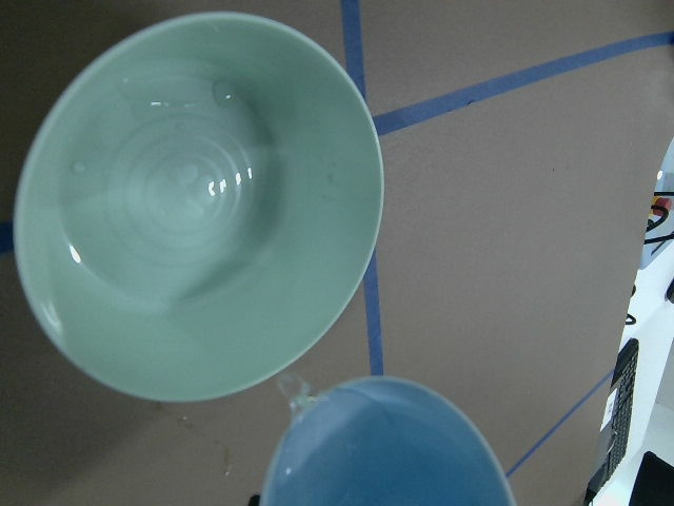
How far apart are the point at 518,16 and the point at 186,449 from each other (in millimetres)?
289

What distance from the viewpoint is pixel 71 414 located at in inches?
7.50

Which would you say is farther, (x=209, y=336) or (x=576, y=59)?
(x=576, y=59)

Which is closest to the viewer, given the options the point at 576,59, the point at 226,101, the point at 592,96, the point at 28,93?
the point at 28,93

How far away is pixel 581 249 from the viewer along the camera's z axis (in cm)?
44.4

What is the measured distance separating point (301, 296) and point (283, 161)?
56 millimetres

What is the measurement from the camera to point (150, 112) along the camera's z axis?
0.164 m

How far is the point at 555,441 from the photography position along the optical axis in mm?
583

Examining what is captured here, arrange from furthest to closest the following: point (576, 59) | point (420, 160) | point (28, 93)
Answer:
point (576, 59), point (420, 160), point (28, 93)

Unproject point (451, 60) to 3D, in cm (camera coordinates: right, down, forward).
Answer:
(5.9, -9.8, 25.0)

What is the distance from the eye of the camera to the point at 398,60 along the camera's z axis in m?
0.229

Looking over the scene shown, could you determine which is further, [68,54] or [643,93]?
[643,93]

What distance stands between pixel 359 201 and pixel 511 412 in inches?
14.59

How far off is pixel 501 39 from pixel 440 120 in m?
0.060

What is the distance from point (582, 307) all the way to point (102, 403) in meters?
0.458

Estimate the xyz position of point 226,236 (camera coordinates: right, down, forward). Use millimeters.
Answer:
(-46, -6, 201)

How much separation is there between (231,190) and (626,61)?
33.8 cm

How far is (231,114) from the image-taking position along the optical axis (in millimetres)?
181

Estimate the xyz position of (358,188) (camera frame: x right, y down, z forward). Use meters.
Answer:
(0.008, -0.025, 0.190)

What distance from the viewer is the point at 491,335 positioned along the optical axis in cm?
39.1

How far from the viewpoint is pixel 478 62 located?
0.264 meters

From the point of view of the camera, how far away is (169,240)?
186 mm

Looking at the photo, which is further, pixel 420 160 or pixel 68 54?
pixel 420 160
